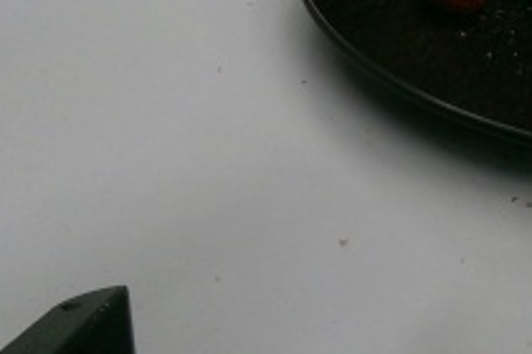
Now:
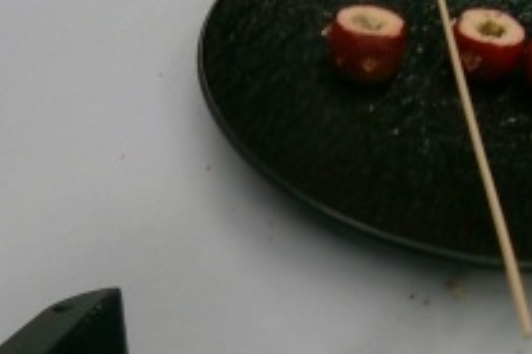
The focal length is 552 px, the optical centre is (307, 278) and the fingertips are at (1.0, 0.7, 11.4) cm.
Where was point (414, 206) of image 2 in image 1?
[518, 110]
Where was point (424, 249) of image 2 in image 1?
out of view
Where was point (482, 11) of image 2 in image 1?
out of view
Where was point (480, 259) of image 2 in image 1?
out of view
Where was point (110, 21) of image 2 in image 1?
out of view
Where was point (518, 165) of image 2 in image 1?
out of view
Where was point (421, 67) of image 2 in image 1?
[507, 3]
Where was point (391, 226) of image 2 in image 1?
[501, 119]
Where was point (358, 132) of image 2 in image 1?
[453, 52]
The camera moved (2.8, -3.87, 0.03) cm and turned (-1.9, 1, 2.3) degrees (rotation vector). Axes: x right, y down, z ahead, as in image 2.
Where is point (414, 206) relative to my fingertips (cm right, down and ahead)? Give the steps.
Match in image 1: (518, 110)
Lens distortion: small
Corrected for the turn = (518, 110) rotated by (1.9, -1, -2.3) degrees = (502, 83)
Shift in y = 83 - 206 = -123 px
Pixels from centre = 83 - 278 = -195 px
Depth = (focal length · move down - pixels from centre · move ahead) / shift = (552 · (-3.87) - (-195) · 0.03) / (-123) = (-2136.24 - (-5.85)) / (-123) = -2130.39 / (-123) = 17.3 cm
Right of the camera = (x - centre x) · depth / focal length = (414 - 307) · 17.3 / 552 = 3.4 cm
Down from the camera = (y - centre y) · depth / focal length = (206 - 278) · 17.3 / 552 = -2.3 cm
From the fingertips = (right, down, depth) - fingertips = (3.4, -2.3, 17.3) - (1.0, 0.7, 11.4) = (2.4, -3.0, 5.9) cm
Between the fingers? no
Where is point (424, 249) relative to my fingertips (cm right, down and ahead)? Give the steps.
Match in image 1: out of view, so can't triangulate
Depth ≈ 15.2 cm
Right of the camera = (x - centre x) · depth / focal length = (424 - 307) · 15.2 / 552 = 3.2 cm
Down from the camera = (y - centre y) · depth / focal length = (249 - 278) · 15.2 / 552 = -0.8 cm
From the fingertips = (right, down, depth) - fingertips = (3.2, -0.8, 15.2) - (1.0, 0.7, 11.4) = (2.2, -1.5, 3.8) cm
Between the fingers? no
